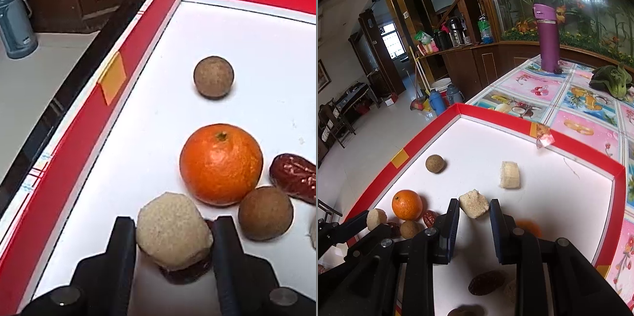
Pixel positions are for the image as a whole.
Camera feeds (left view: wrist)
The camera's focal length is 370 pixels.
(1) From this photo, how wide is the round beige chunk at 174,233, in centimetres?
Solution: The real-world width of the round beige chunk at 174,233 is close to 2.3 cm.
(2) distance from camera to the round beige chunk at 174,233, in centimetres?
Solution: The depth of the round beige chunk at 174,233 is 11.4 cm.
